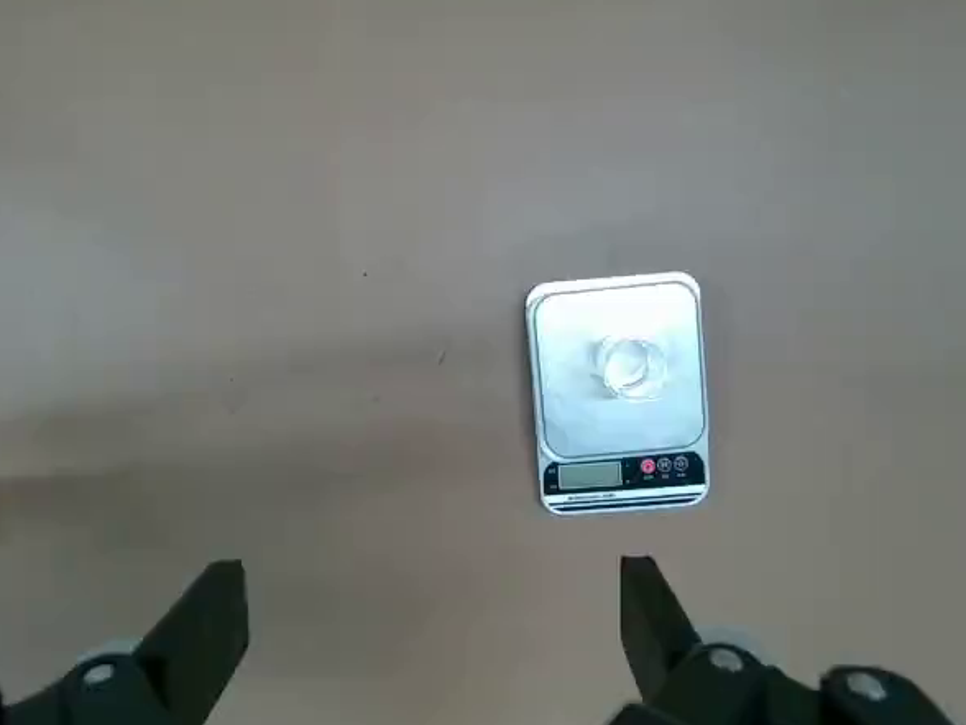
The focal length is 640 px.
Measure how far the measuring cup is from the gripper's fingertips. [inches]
roughly 16 inches
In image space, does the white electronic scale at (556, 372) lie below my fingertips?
No.
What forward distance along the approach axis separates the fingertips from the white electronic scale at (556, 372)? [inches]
15 inches ahead.
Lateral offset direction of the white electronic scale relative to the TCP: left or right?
The white electronic scale? right.
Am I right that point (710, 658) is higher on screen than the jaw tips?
No.
